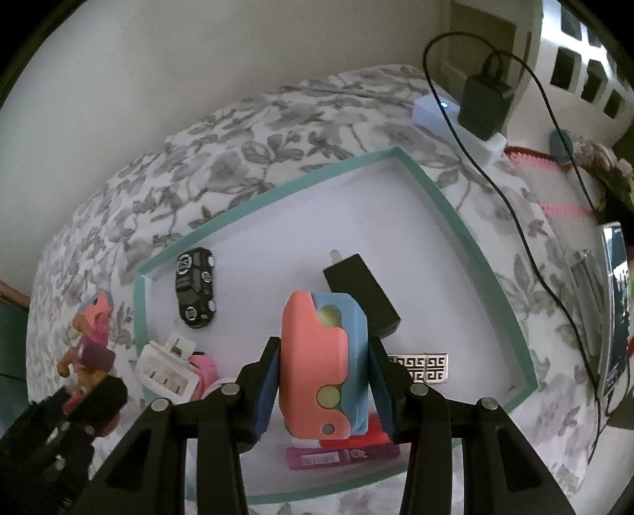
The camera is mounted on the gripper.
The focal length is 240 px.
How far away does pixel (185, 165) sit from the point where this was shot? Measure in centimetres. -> 29 centimetres
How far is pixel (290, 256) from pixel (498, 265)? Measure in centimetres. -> 18 centimetres
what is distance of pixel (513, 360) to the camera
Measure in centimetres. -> 14 centimetres
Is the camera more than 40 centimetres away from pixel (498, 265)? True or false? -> false
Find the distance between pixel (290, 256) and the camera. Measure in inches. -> 8 inches
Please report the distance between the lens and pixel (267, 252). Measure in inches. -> 8 inches
